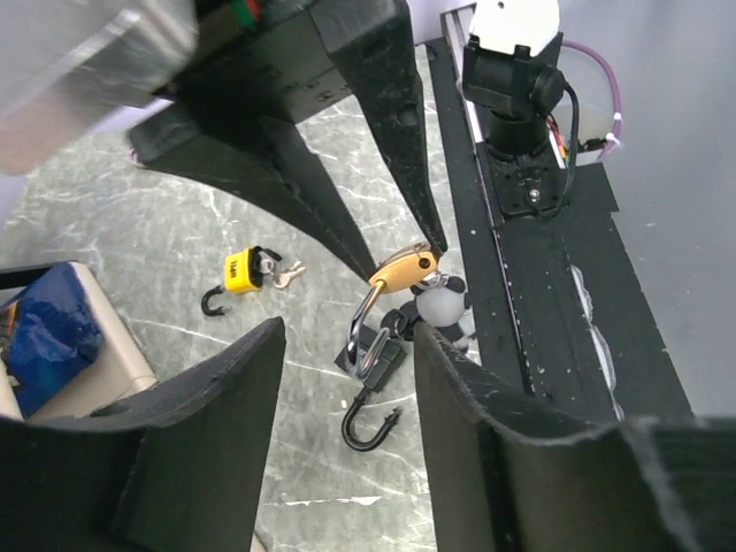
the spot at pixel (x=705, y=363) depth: 368 millimetres
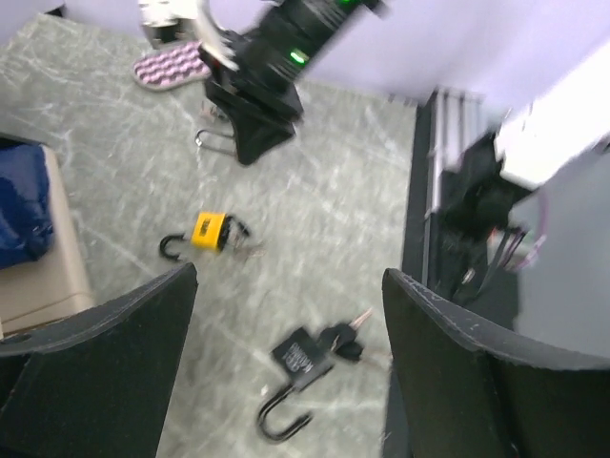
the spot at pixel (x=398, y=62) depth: 656 millimetres
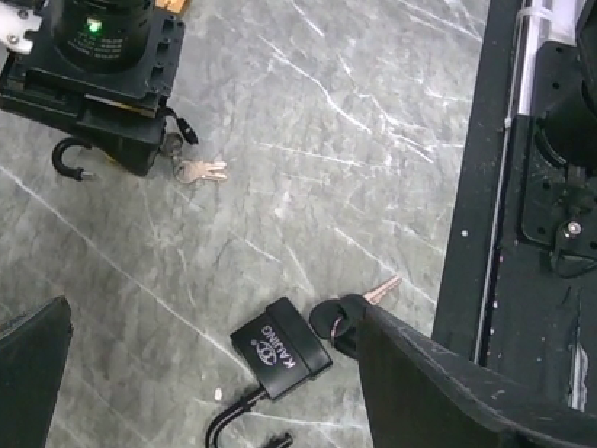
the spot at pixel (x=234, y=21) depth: 509 millimetres
